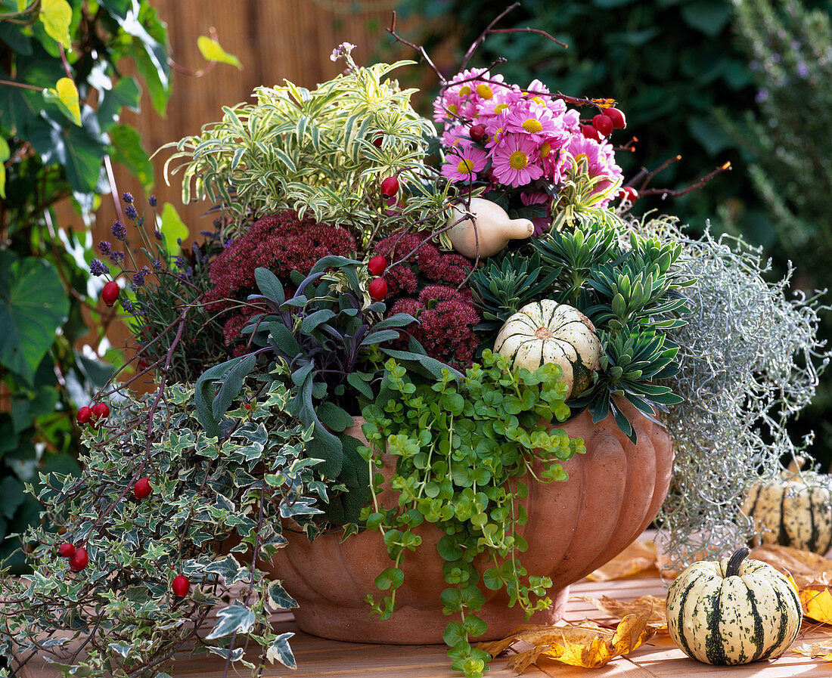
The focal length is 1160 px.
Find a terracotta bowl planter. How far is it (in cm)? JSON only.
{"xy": [550, 537], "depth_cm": 95.0}
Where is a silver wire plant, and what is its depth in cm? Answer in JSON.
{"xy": [732, 389], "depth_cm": 107.8}
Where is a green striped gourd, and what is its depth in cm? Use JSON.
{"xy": [733, 610], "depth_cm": 91.5}
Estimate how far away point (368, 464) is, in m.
0.926
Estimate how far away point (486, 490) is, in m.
0.921
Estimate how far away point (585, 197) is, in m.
1.089
